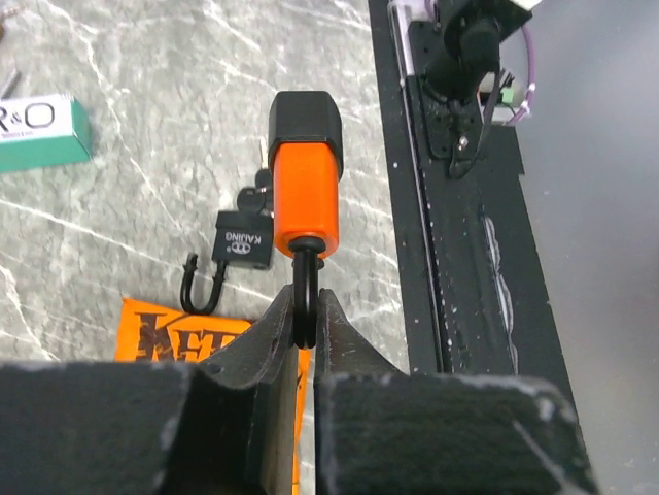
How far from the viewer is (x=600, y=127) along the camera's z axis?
49.9 cm

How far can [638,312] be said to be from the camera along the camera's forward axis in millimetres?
421

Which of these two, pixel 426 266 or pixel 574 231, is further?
pixel 574 231

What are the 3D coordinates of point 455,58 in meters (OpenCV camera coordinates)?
(0.130, -0.196, 0.410)

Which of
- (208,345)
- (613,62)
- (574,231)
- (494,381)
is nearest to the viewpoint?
(494,381)

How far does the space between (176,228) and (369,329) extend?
0.677 ft

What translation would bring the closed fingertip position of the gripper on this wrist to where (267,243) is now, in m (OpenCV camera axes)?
(-0.049, -0.023, 0.216)

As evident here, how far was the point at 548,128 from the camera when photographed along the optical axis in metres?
0.486

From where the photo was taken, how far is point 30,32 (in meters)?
0.432

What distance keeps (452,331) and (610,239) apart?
222 mm

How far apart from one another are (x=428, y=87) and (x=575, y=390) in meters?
0.353

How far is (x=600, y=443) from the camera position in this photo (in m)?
0.371

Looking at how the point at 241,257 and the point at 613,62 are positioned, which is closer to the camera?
the point at 241,257

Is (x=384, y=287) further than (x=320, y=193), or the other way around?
(x=384, y=287)

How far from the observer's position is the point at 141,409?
32mm

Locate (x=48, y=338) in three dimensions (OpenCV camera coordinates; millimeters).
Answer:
(-236, 75, 337)

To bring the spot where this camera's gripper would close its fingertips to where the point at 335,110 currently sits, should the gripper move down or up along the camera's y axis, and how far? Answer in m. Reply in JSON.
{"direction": "up", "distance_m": 0.057}

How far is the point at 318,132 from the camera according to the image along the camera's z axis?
0.111 meters

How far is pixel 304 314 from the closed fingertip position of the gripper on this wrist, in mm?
35

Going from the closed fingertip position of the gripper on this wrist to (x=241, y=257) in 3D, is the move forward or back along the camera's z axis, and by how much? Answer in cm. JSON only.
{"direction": "forward", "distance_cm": 20.8}

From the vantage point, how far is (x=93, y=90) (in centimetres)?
42.0

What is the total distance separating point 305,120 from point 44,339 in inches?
13.49

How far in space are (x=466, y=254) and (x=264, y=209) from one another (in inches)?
8.33

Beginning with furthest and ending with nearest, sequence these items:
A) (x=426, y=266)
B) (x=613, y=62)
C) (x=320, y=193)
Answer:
(x=613, y=62), (x=426, y=266), (x=320, y=193)

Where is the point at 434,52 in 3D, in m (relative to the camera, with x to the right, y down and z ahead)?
(0.130, -0.243, 0.491)

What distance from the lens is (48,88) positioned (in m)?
0.413

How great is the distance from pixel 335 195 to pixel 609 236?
45.8 cm
